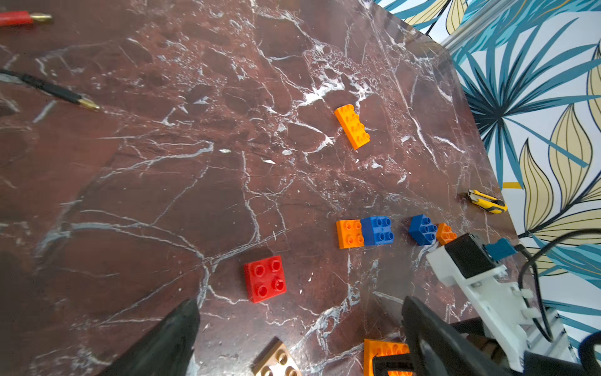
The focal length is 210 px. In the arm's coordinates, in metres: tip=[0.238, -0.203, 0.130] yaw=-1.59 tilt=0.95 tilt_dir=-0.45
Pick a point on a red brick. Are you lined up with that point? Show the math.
Red brick: pixel (264, 278)
Spot straight below the gripper: (233, 290)
Offset right in the image ≈ 0.021 m
Offset up in the image ≈ 0.009 m
Image right, in the arm's axes = (cos(yaw), sin(yaw)) = (cos(-1.59), sin(-1.59)) = (-0.019, -1.000)
Image up, in the arm's axes = (-sin(yaw), cos(yaw)) = (1.000, -0.019)
Move = offset right · image right + offset up · image up = 0.021 · (-0.019, -1.000) + 0.009 · (1.000, -0.019) = (0.009, -0.021) m
New position = tip + move = (0.238, -0.203) + (0.009, -0.021) = (0.247, -0.224) m
Length of the move = √(0.009² + (-0.021)²) = 0.023 m
Lined up (within 0.02 m)? 0.023 ≥ 0.02, so no
